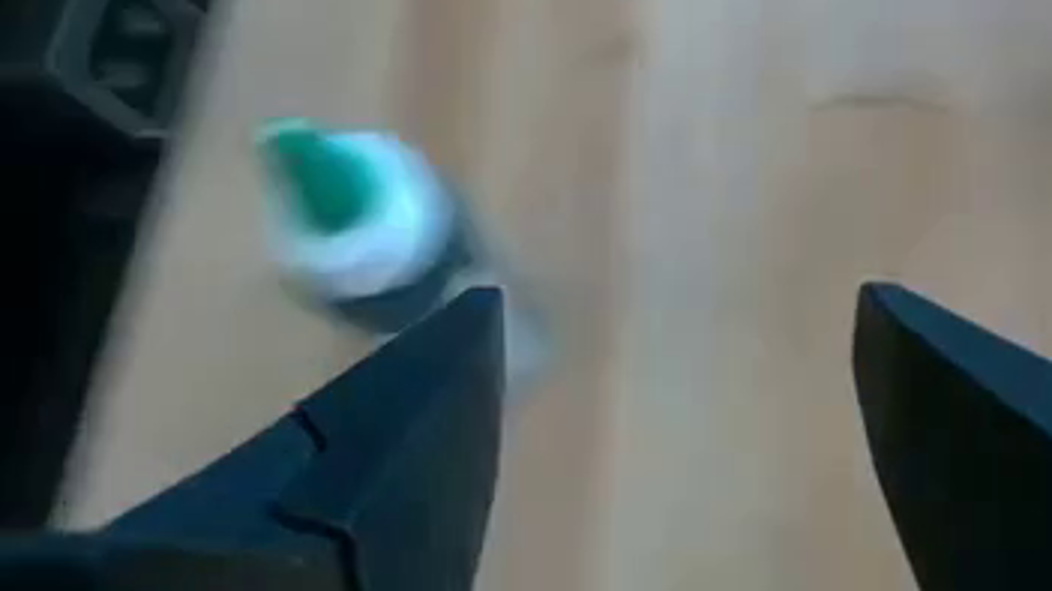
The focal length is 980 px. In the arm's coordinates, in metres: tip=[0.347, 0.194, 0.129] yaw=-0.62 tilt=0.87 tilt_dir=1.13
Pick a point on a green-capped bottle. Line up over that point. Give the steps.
Green-capped bottle: pixel (352, 217)
Where the gripper would land: (775, 523)
Error right in the image ~ -0.065 m
Error up in the image ~ 0.039 m
Image right, in the arm's axes = (cos(yaw), sin(yaw)) = (cos(-0.62), sin(-0.62)) = (0.814, -0.581)
Image up, in the arm's axes = (-sin(yaw), cos(yaw)) = (0.581, 0.814)
Move = error right * image right + error up * image up = -0.065 * (0.814, -0.581) + 0.039 * (0.581, 0.814) = (-0.030, 0.070) m
New position = tip + move = (0.347, 0.194) + (-0.030, 0.070) = (0.317, 0.264) m
Length of the move = sqrt((-0.030)**2 + 0.070**2) = 0.076 m
Lined up before moving (within 0.02 m)? 0.076 >= 0.02, so no
